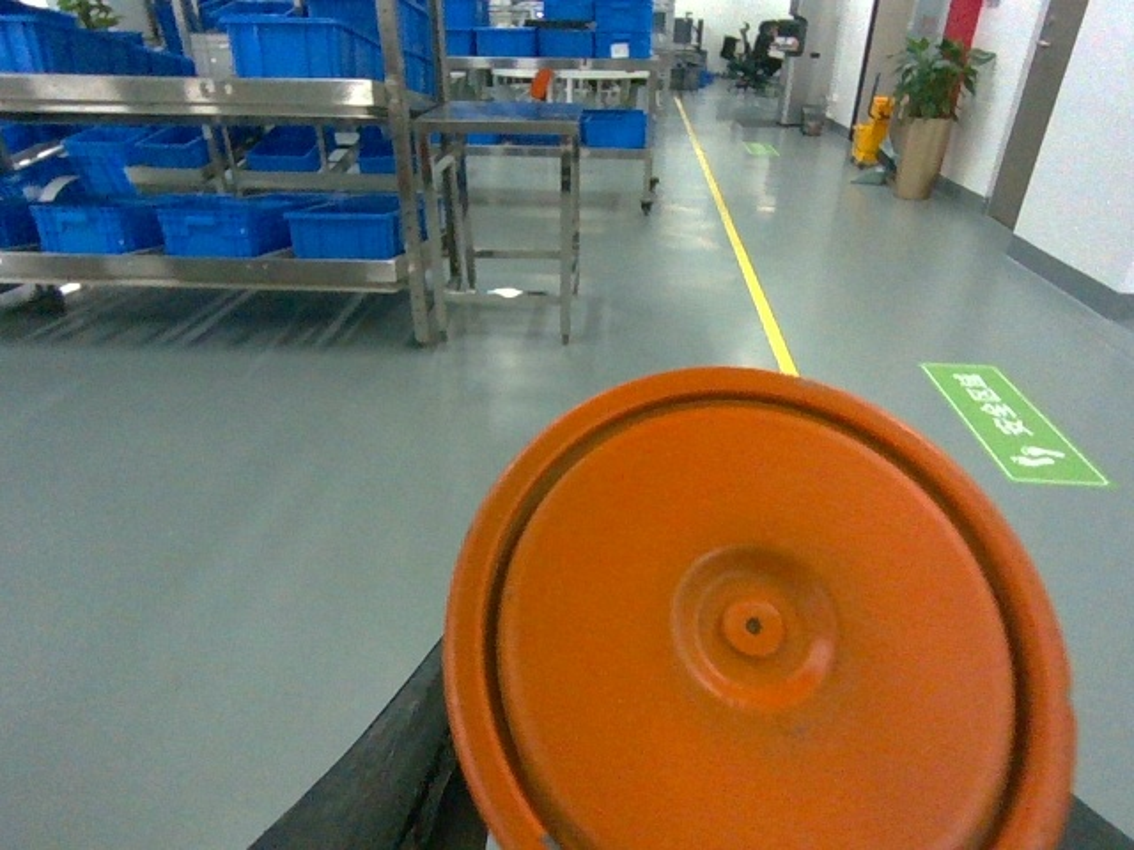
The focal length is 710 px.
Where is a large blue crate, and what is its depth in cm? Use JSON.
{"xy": [124, 225], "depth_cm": 242.7}
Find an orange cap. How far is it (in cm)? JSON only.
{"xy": [750, 624], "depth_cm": 7.1}
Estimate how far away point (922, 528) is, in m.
0.07
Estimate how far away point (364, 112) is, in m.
2.09
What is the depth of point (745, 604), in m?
0.07
